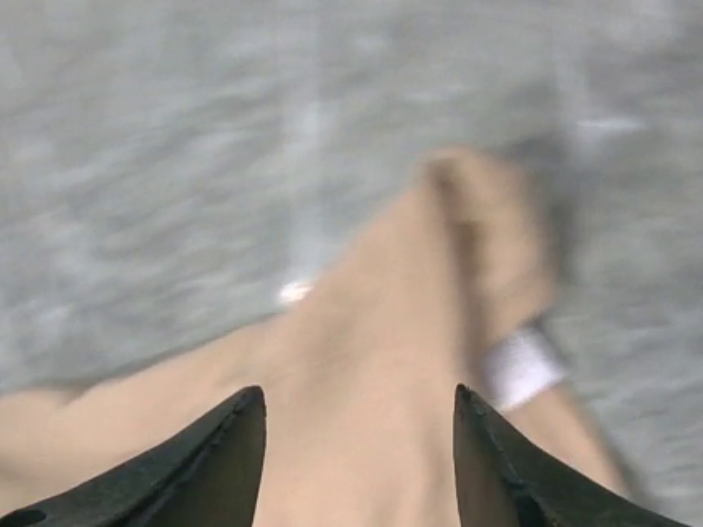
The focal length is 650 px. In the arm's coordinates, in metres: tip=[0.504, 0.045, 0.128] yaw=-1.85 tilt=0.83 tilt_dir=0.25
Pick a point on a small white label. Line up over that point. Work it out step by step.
Small white label: pixel (522, 367)
Spot straight below the gripper: (511, 322)
Offset right in the image ≈ 0.003 m
Offset up in the image ≈ -0.018 m
Image right, in the arm's axes = (cos(yaw), sin(yaw)) = (cos(-1.85), sin(-1.85)) = (-0.276, -0.961)
Image up, in the arm's axes = (-sin(yaw), cos(yaw)) = (0.961, -0.276)
Move = offset right · image right + offset up · image up = 0.003 · (-0.276, -0.961) + (-0.018) · (0.961, -0.276) = (-0.018, 0.002) m
Target = tip + move = (0.504, 0.045) + (-0.018, 0.002) = (0.486, 0.047) m
Length of the move = √((-0.018)² + 0.002²) = 0.018 m
Already lined up (within 0.02 m)? 0.018 < 0.02, so yes
